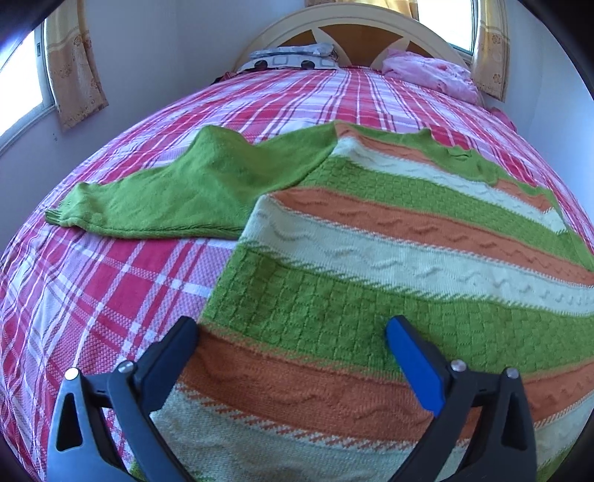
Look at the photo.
In camera coordinates, the spot at pixel (267, 301) has a depth of 4 in.
The image puts the spot at pixel (369, 204) at a depth of 6 in.
Ranking the spot at pixel (162, 138) and the spot at pixel (347, 203) by depth, the farther comes out as the spot at pixel (162, 138).
The spot at pixel (403, 302) lies at a distance from the spot at pixel (369, 204) of about 3 in.
The distance between the lens and the spot at pixel (134, 95) is 36 in.
